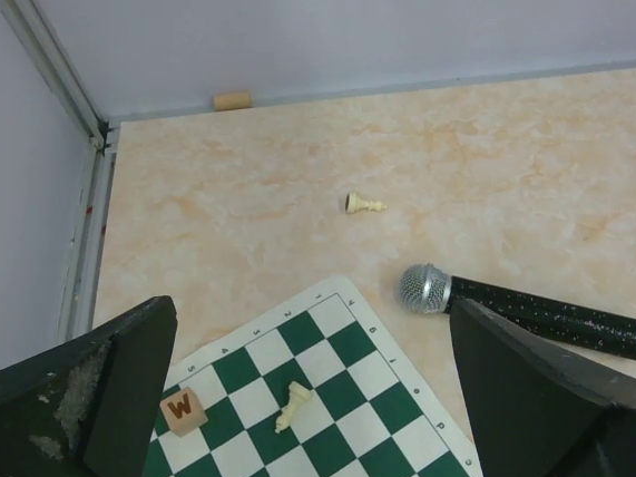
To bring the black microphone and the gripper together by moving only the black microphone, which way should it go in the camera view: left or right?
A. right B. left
B.
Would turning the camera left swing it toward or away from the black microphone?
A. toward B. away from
B.
